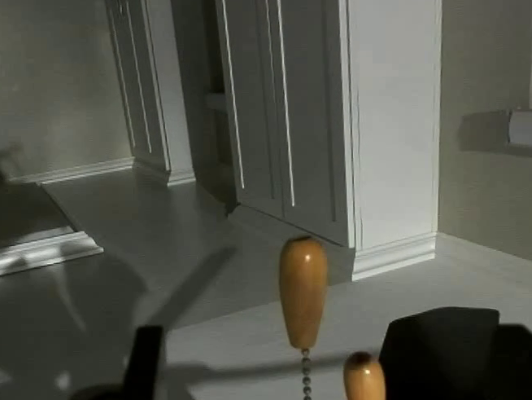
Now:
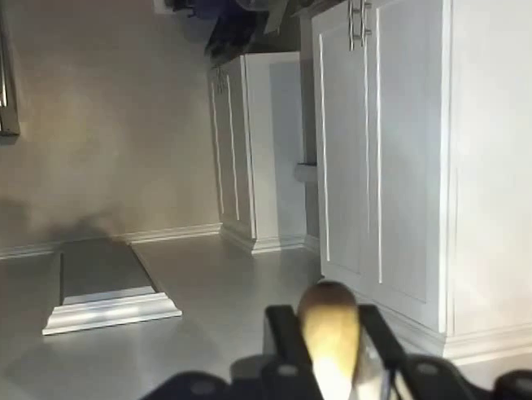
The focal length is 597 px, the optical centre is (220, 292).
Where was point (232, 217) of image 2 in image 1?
[144, 150]
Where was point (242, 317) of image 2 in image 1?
[166, 250]
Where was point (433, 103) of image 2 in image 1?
[332, 26]
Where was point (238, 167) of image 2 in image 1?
[146, 98]
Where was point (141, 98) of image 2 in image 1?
[36, 27]
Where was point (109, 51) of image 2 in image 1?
out of view
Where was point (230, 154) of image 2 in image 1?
[136, 84]
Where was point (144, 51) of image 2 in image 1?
out of view
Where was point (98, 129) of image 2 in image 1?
out of view
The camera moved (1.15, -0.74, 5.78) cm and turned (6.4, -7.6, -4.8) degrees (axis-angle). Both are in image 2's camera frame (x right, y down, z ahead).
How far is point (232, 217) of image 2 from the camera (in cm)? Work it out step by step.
Match in image 1: (144, 150)
Lens distortion: small
Corrected for the turn = (144, 150) rotated by (-6.4, 7.6, 4.8) degrees = (233, 217)
Disparity in x = 233 - 232 = 1 px, too small to triangulate
Depth ≈ 398.1 cm
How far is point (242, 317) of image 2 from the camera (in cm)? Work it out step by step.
Match in image 1: (166, 250)
Lens distortion: small
Corrected for the turn = (166, 250) rotated by (-6.4, 7.6, 4.8) degrees = (246, 316)
Disparity in x = 246 - 242 = 4 px, too small to triangulate
Depth ≈ 222.3 cm
